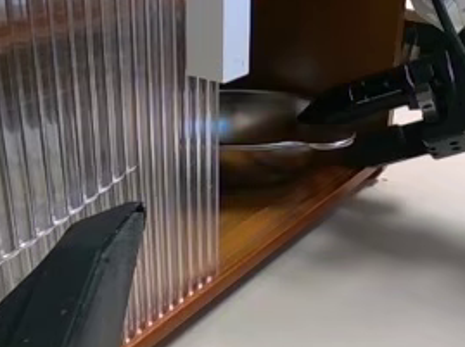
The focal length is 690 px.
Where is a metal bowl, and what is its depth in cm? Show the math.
Position in the image: (267, 149)
Edge pixels: (285, 94), (285, 180)
Span in pixels = 180 - 94 = 86 px
Real span ≈ 6.0 cm
Depth = focal length * real span / span in pixels = 690 * 6.0 / 86 = 48.1 cm
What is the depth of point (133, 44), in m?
0.262
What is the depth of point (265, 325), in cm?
35.8
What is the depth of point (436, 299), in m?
0.382
